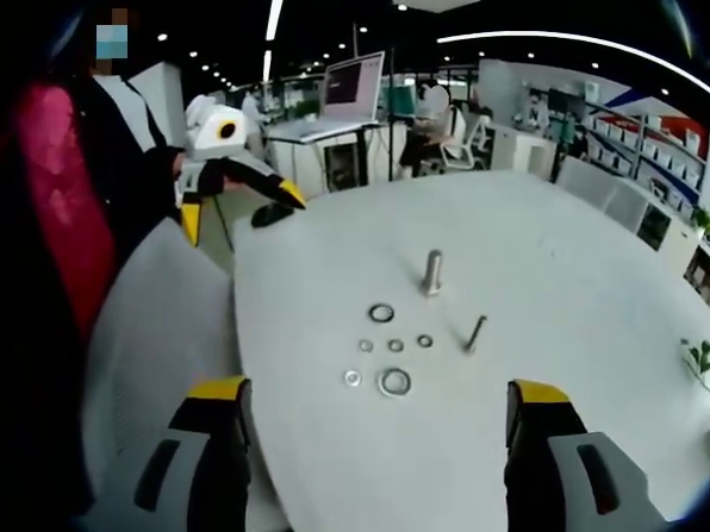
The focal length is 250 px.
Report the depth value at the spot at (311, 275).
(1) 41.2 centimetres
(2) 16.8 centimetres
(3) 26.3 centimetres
(1)
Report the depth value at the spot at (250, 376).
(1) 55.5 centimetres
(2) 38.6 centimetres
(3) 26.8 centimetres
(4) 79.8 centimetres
(3)
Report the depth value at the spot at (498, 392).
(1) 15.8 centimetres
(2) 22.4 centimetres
(2)
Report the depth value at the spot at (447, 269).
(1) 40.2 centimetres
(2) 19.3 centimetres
(1)
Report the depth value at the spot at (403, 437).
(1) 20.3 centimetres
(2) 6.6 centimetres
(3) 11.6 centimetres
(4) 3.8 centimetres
(1)
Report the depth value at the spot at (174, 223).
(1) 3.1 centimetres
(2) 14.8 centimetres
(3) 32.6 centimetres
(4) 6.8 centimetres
(3)
